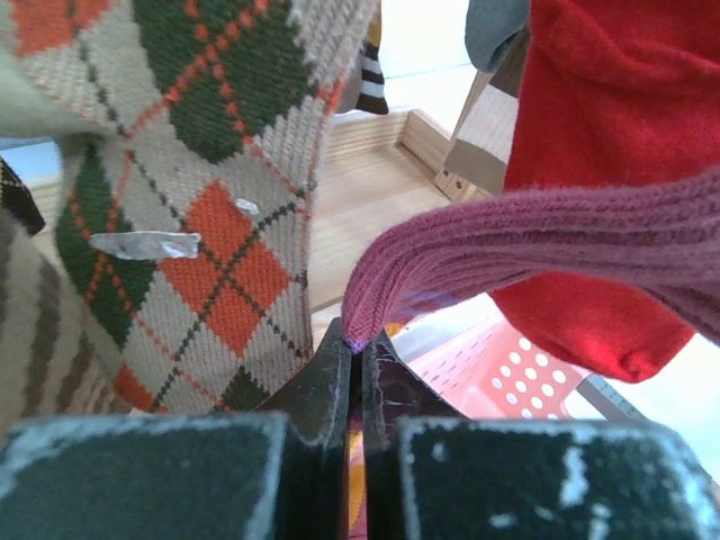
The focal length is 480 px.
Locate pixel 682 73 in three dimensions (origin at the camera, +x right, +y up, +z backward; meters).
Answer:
(0.088, 0.054, -0.130)

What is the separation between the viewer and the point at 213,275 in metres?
0.124

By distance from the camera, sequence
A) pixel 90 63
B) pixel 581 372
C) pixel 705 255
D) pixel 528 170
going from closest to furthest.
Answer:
pixel 705 255 → pixel 90 63 → pixel 528 170 → pixel 581 372

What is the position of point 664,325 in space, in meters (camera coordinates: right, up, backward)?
(0.109, -0.020, -0.170)

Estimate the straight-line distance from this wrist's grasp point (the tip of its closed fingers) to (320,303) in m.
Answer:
0.262

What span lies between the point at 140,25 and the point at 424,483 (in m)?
0.106

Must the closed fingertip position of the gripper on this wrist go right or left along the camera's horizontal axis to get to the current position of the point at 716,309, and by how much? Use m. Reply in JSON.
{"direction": "right", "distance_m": 0.067}

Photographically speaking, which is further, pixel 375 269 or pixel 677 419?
pixel 677 419

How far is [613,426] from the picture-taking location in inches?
1.30

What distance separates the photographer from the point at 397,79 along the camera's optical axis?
75.7 centimetres

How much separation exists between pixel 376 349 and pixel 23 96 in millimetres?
96

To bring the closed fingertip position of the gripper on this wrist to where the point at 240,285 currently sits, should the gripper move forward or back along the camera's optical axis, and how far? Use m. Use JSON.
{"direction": "back", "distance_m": 0.025}

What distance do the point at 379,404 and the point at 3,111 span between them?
0.339 feet

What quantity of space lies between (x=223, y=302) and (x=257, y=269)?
1.4 cm

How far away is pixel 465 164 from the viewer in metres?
0.349

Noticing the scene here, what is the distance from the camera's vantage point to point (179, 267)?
4.93 inches

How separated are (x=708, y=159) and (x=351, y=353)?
11.4cm

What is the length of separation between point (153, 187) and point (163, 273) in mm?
23

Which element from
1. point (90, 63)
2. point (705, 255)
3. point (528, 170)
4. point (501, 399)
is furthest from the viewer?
point (501, 399)

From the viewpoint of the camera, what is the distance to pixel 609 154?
14.9 cm

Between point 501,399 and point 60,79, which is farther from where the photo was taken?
point 501,399

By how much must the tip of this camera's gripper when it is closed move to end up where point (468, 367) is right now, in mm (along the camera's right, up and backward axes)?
(78, -51, -195)

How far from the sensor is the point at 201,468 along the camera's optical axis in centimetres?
3.2

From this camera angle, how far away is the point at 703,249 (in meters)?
0.078

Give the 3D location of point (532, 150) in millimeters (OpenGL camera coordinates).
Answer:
(60, 42, -167)

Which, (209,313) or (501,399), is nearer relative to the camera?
(209,313)

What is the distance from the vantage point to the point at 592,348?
181mm
